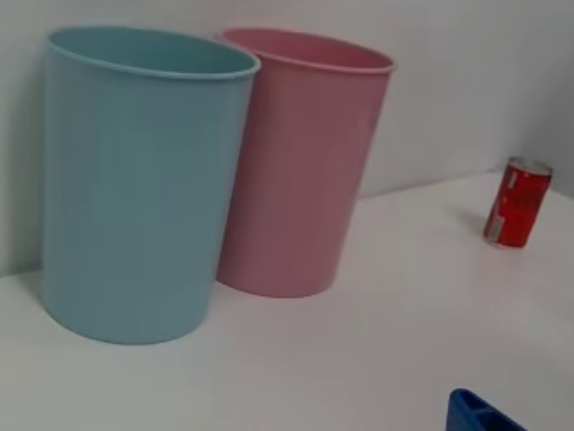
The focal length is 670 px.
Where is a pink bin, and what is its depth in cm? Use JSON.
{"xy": [304, 164], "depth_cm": 57.7}
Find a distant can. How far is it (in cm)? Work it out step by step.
Position in the image: (518, 201)
Opposite edges: (502, 247), (532, 162)
Apparent size = √((532 - 502)² + (247 - 162)²) = 90 px
Actual size ≈ 11.0 cm
Depth = focal length · actual size / apparent size = 670 · 11.0 / 90 = 81.9 cm
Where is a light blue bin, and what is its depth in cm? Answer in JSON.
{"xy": [138, 181], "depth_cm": 47.0}
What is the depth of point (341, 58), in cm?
66.8
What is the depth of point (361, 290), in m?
0.669
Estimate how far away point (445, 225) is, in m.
0.854
